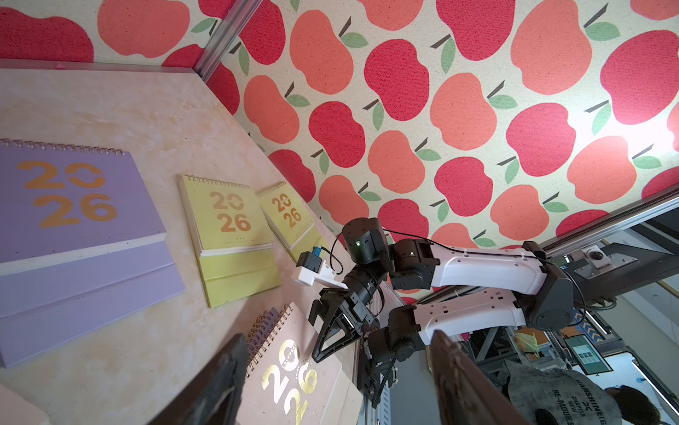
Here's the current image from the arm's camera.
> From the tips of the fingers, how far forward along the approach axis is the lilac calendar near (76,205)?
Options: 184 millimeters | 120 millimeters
184 millimeters
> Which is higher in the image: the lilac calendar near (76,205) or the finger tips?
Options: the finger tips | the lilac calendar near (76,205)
the lilac calendar near (76,205)
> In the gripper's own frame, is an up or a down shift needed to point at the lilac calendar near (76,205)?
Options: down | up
down
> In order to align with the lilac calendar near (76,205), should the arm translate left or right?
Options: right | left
left
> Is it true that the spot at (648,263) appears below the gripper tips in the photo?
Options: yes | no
no
